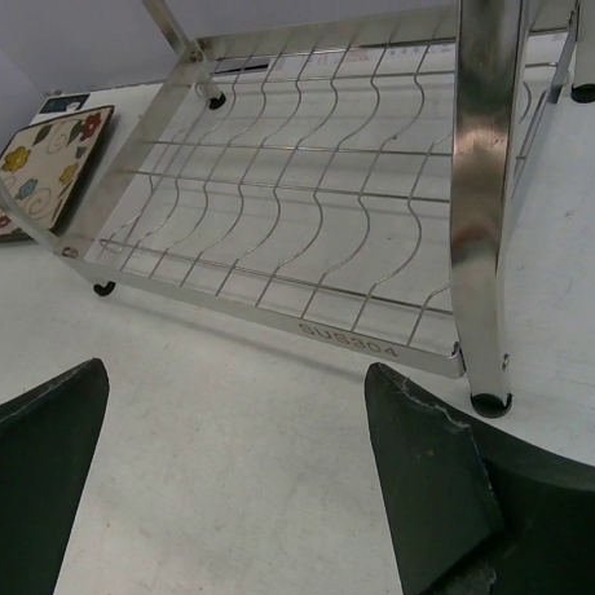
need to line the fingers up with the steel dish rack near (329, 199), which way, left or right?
right
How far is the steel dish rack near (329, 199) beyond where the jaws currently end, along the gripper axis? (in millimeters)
284 millimeters
